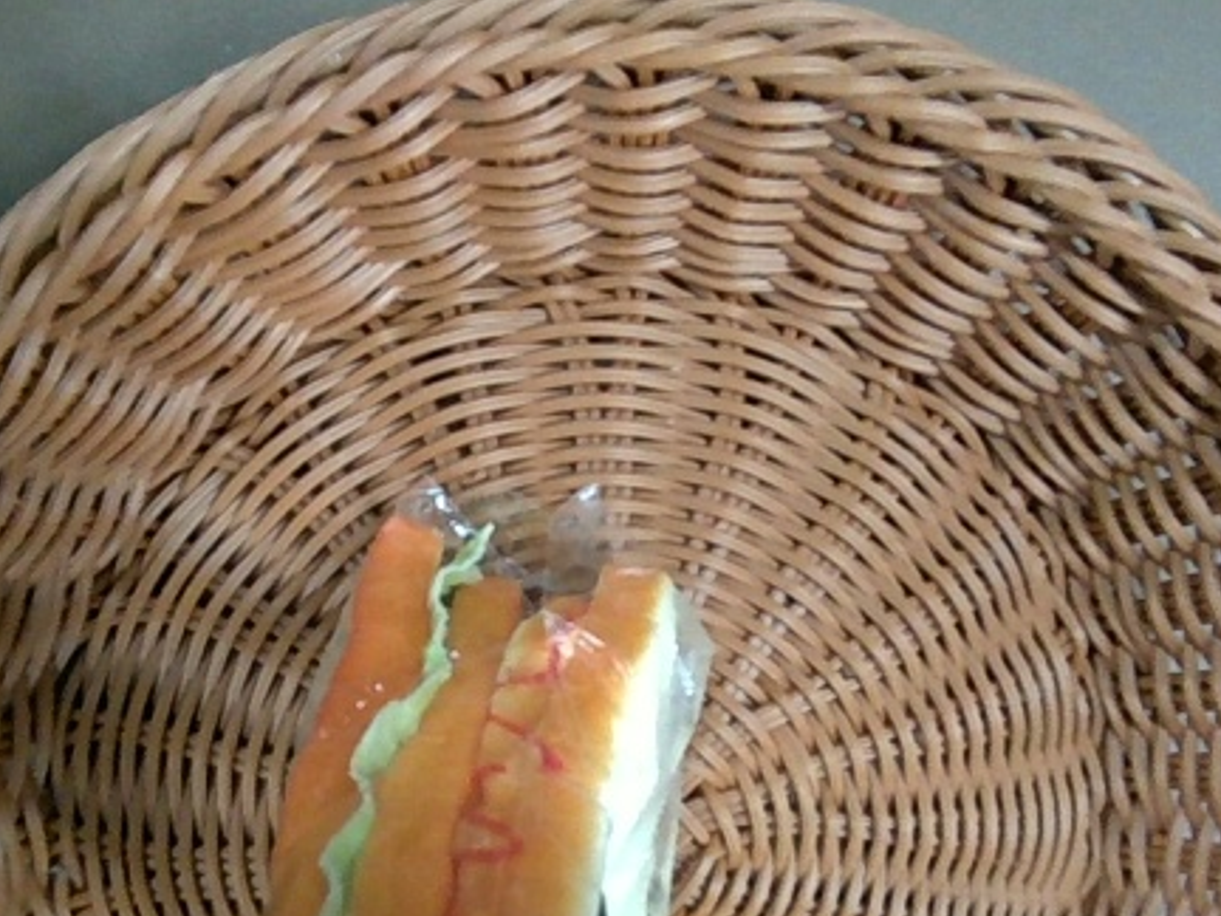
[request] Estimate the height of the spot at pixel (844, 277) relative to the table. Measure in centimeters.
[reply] ~2.6 centimetres
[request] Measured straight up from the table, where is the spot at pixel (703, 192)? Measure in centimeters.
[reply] ~3.3 centimetres
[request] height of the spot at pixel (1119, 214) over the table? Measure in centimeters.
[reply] ~6.0 centimetres
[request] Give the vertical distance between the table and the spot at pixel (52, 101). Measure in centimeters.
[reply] ~0.0 centimetres
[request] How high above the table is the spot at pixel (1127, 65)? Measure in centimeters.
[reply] ~0.0 centimetres
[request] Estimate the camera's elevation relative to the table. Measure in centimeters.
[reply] ~22.8 centimetres
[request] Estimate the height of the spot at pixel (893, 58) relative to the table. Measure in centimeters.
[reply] ~5.6 centimetres
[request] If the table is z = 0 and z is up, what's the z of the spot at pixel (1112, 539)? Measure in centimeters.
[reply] ~2.7 centimetres
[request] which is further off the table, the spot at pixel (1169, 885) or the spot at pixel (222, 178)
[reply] the spot at pixel (222, 178)
